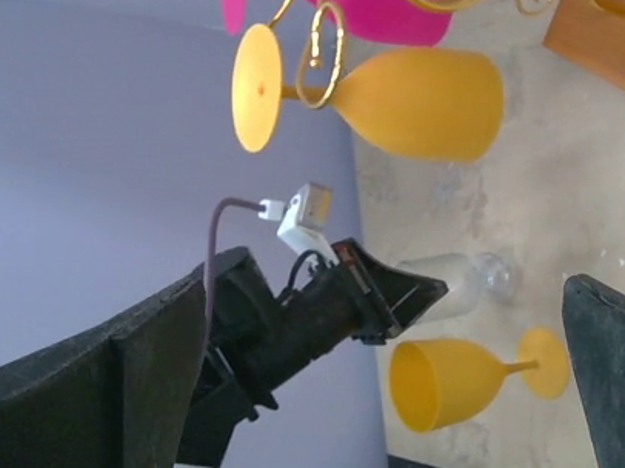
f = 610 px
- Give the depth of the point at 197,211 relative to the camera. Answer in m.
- approx. 0.930 m
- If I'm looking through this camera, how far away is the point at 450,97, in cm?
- approx. 39.1 cm
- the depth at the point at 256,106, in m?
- approx. 0.372 m
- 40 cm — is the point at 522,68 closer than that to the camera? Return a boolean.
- false
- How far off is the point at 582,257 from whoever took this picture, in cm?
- approx. 55.9 cm
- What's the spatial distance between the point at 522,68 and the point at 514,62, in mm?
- approx. 15 mm
